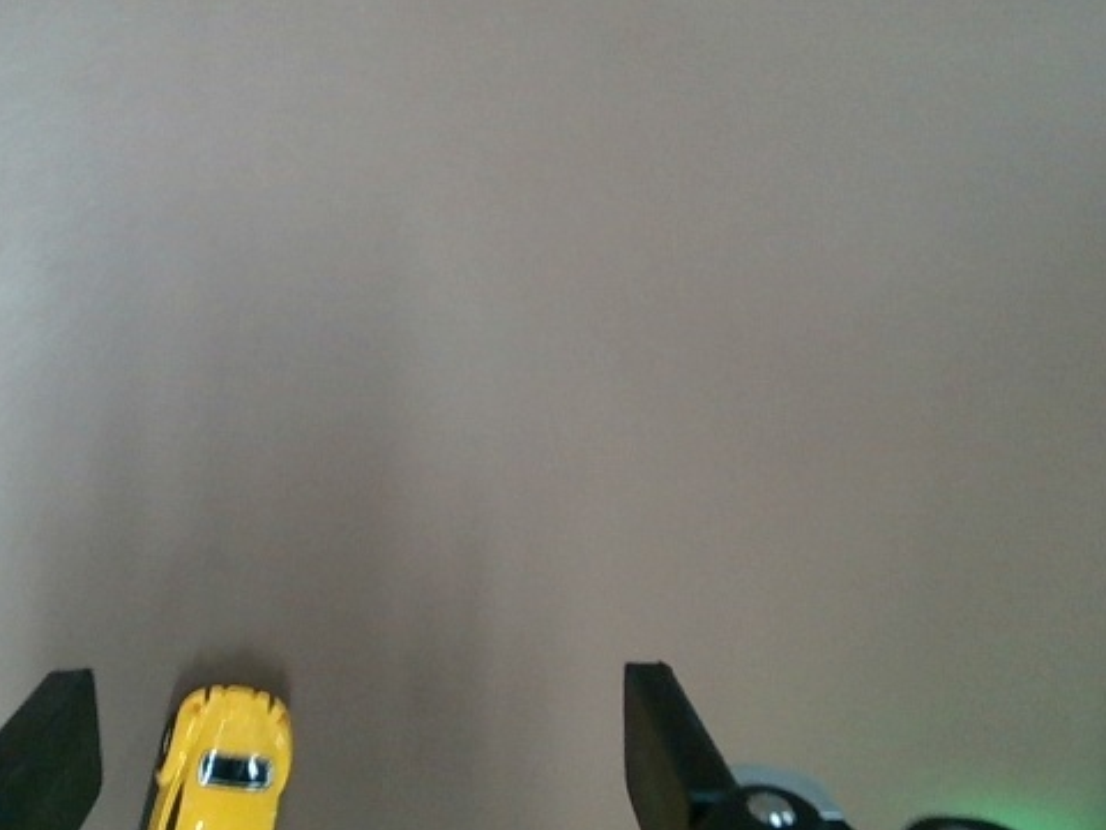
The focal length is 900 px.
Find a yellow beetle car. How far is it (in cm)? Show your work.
Location: (215, 808)
Edge pixels: (155, 786), (275, 818)
Span in pixels = √((275 − 155)² + (818 − 786)²) = 124 px
Real span ≈ 4.5 cm
Distance = focal length × real span / span in pixels = 900 × 4.5 / 124 = 32.7 cm
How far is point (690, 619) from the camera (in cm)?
42.1
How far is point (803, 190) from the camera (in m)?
0.447
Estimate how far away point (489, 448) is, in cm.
38.8
